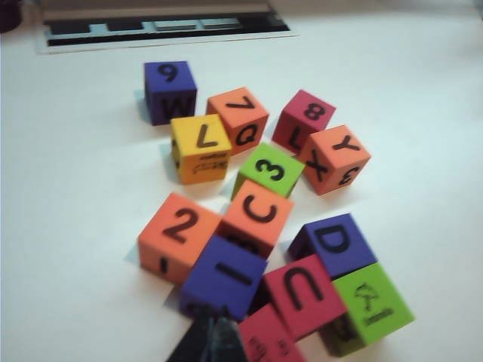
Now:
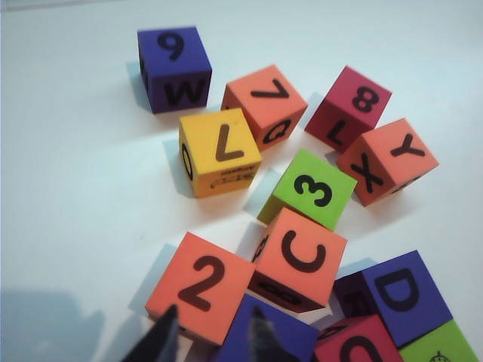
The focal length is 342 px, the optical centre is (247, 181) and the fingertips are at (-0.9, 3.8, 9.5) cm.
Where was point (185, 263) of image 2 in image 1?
[168, 212]
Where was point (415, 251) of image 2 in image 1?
[348, 214]
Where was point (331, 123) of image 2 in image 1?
[290, 131]
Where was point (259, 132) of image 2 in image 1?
[232, 131]
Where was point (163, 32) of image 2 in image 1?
[162, 64]
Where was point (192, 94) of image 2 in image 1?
[183, 108]
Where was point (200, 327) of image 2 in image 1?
[177, 252]
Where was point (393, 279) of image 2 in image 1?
[329, 231]
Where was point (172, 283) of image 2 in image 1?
[158, 225]
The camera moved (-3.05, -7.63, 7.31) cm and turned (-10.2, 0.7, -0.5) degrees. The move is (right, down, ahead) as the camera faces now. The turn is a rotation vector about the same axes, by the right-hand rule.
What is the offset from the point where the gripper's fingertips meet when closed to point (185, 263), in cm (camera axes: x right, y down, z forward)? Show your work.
Same point in image 1: (168, 212)
Lens distortion: small
With the camera's turn undone = (168, 212) rotated by (10.2, -0.7, 0.5) degrees = (164, 150)
Parallax in y = 150 - 263 = -113 px
Pixels from centre = 150 - 181 = -31 px
Depth = (focal length * move down - pixels from centre * move ahead) / parallax = (342 * (-7.63) - (-31) * 7.31) / (-113) = (-2609.46 - (-226.61)) / (-113) = -2382.85 / (-113) = 21.1 cm
Right of the camera = (x - centre x) * depth / focal length = (185 - 247) * 21.1 / 342 = -3.8 cm
Down from the camera = (y - centre y) * depth / focal length = (263 - 181) * 21.1 / 342 = 5.1 cm
Offset = (right, down, depth) - fingertips = (-3.8, 5.1, 21.1) - (-0.9, 3.8, 9.5) = (-2.9, 1.3, 11.6) cm
Between the fingers? no
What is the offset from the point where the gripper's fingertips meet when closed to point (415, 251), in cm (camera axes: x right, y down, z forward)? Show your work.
Same point in image 1: (348, 214)
Lens distortion: small
With the camera's turn undone = (348, 214) rotated by (10.2, -0.7, 0.5) degrees = (343, 154)
Parallax in y = 154 - 251 = -97 px
Pixels from centre = 154 - 181 = -27 px
Depth = (focal length * move down - pixels from centre * move ahead) / parallax = (342 * (-7.63) - (-27) * 7.31) / (-97) = (-2609.46 - (-197.37)) / (-97) = -2412.09 / (-97) = 24.9 cm
Right of the camera = (x - centre x) * depth / focal length = (415 - 247) * 24.9 / 342 = 12.2 cm
Down from the camera = (y - centre y) * depth / focal length = (251 - 181) * 24.9 / 342 = 5.1 cm
Offset = (right, down, depth) - fingertips = (12.2, 5.1, 24.9) - (-0.9, 3.8, 9.5) = (13.1, 1.3, 15.4) cm
Between the fingers? no
